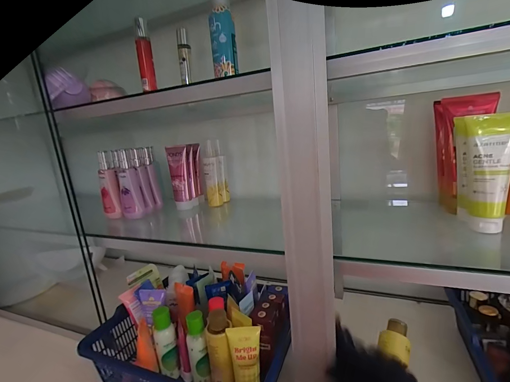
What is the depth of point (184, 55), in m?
0.575
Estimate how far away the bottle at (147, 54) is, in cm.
52.3
